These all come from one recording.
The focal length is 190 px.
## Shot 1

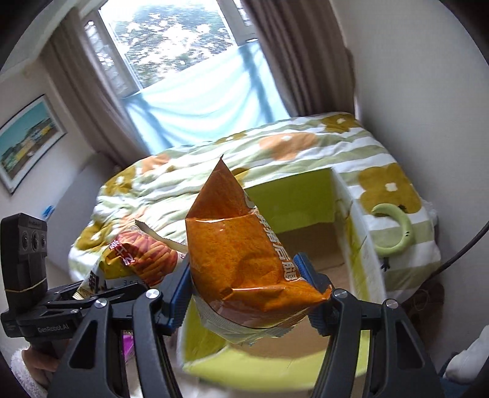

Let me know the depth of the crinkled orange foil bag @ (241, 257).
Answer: 90mm.
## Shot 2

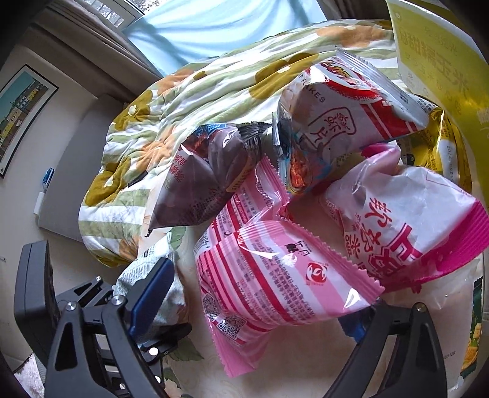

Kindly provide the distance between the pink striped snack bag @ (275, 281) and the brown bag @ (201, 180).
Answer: 91mm.
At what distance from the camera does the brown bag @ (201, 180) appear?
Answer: 136mm.
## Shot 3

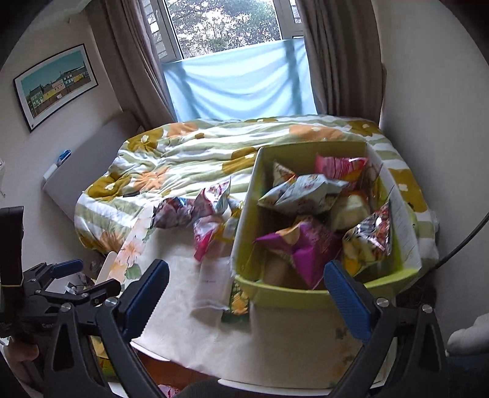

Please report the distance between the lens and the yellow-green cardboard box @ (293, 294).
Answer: 193mm.
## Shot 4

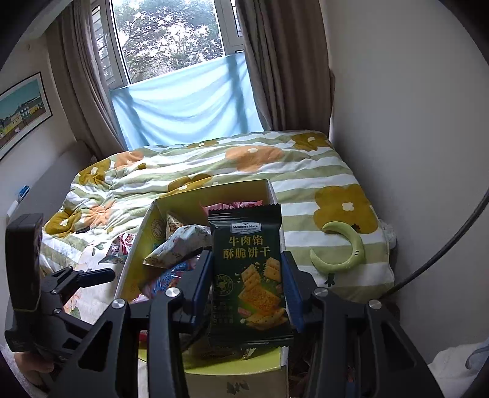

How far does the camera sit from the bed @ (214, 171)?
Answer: 938mm.
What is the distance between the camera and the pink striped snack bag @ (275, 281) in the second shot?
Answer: 77mm.
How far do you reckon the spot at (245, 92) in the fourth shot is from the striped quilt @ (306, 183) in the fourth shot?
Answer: 948mm.
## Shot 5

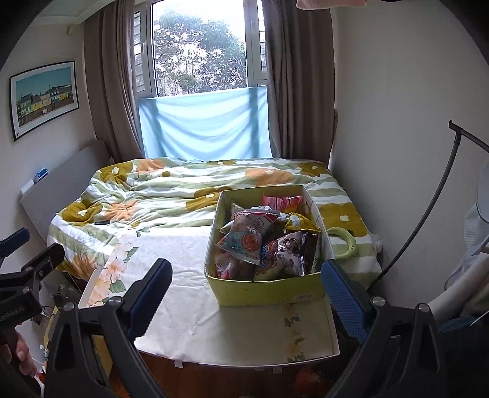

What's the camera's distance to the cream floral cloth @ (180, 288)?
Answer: 436mm.
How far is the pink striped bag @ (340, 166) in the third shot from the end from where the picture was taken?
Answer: 335mm.
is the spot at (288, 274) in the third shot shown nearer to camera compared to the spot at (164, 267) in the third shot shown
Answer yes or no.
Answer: No.
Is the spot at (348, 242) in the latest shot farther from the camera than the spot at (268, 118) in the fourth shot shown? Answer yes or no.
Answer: No.
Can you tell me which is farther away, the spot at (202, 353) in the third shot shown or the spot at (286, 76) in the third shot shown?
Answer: The spot at (286, 76) in the third shot shown.
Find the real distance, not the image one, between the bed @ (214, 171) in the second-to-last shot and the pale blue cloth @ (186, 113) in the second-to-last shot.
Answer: 796mm.
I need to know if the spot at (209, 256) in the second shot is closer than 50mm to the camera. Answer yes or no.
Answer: No.
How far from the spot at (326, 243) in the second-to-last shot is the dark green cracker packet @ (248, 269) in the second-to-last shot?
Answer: 531mm.
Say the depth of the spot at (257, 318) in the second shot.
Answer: 79mm.
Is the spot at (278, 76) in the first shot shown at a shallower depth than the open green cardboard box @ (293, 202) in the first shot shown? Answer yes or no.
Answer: No.
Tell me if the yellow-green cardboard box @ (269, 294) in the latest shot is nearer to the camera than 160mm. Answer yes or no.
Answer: No.
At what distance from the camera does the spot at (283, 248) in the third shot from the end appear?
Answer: 280mm.
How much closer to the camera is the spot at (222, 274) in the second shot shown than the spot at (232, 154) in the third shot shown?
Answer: 893mm.
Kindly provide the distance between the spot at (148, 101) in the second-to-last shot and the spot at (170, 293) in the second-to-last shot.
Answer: 1687mm.
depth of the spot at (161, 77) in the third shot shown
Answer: 1191mm.
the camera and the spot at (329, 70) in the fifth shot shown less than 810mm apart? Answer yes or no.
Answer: No.
